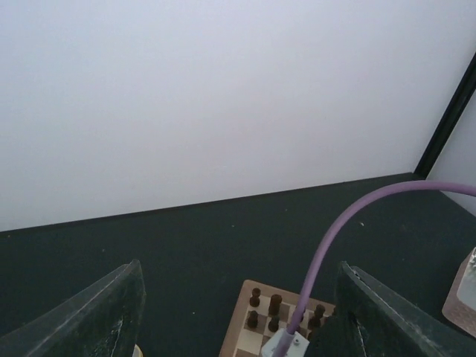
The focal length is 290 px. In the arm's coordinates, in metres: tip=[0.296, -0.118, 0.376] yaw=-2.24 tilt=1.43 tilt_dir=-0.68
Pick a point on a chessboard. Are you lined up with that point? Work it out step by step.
Chessboard: pixel (243, 341)
Where the gripper would land if lowered straight down: below the picture
Gap right in the picture ≈ 0.033 m
Gap up in the picture ≈ 0.155 m
Picture right, in the arm's axes = (cos(yaw), sin(yaw)) = (cos(-2.24), sin(-2.24)) = (-0.620, -0.784)
Picture up, in the arm's axes = (-sin(yaw), cos(yaw)) = (0.784, -0.620)
Move = gap right × picture right + gap up × picture up = 0.033 × (-0.620, -0.784) + 0.155 × (0.784, -0.620) = (0.101, -0.122) m
Target = tip + move = (0.296, -0.118) + (0.101, -0.122) = (0.397, -0.240) m
Length of the move = √(0.101² + (-0.122)²) = 0.158 m
Lined up (within 0.02 m)? 0.158 ≥ 0.02, so no
